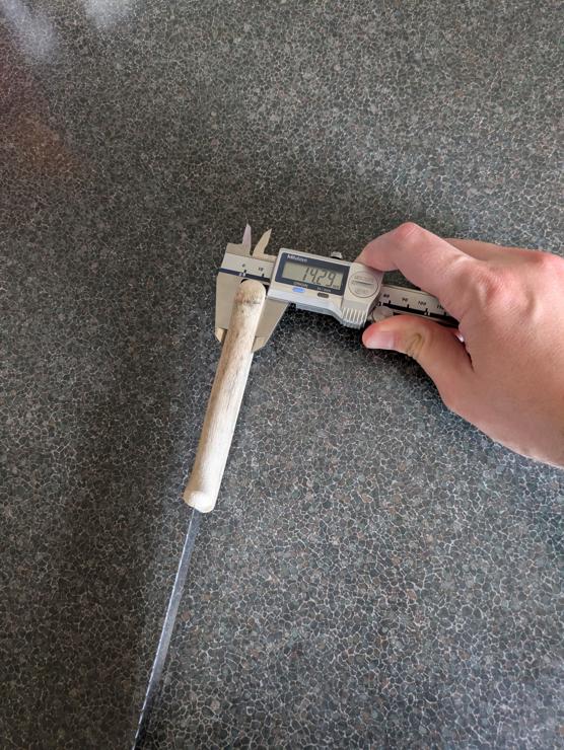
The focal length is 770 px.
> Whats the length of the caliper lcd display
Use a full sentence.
Taking its longest dimension, the caliper lcd display measures about 4.3 centimeters.
